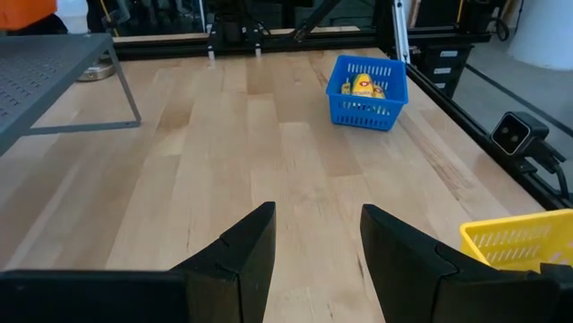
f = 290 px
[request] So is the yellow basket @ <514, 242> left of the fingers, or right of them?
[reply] Pretty sure it's right.
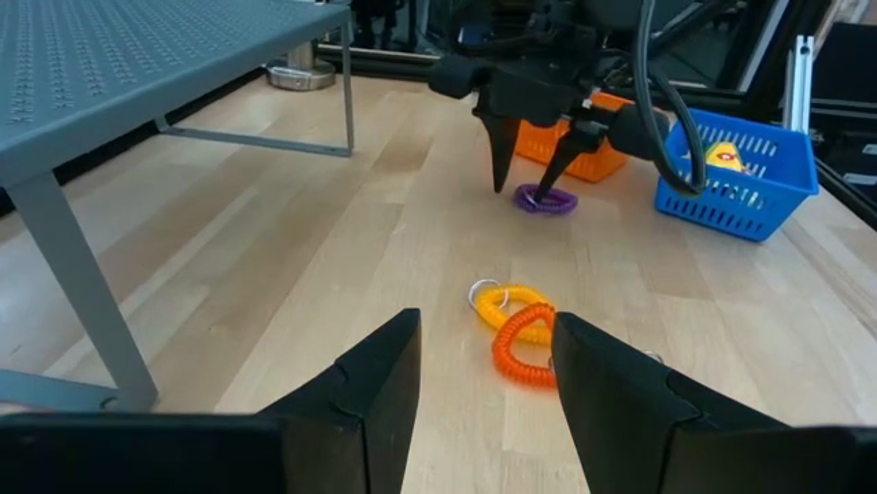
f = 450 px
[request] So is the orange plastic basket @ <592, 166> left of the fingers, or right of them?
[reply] Pretty sure it's right.
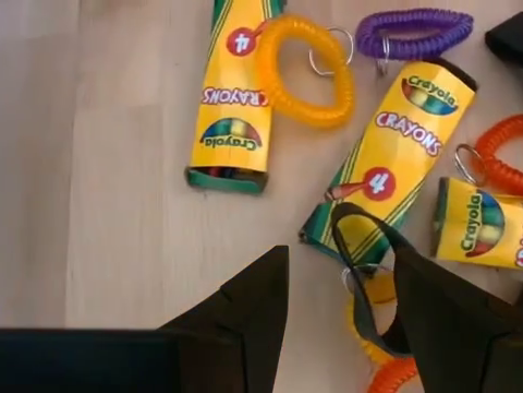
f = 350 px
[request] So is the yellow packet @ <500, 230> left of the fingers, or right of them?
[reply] Pretty sure it's right.
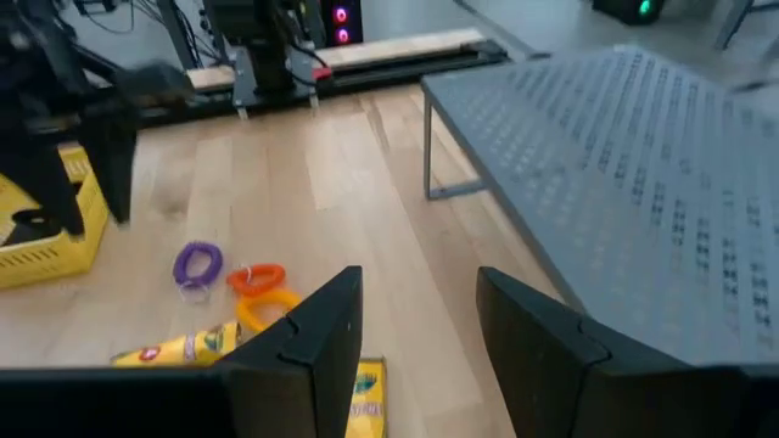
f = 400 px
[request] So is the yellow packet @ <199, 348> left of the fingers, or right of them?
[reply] Pretty sure it's left.
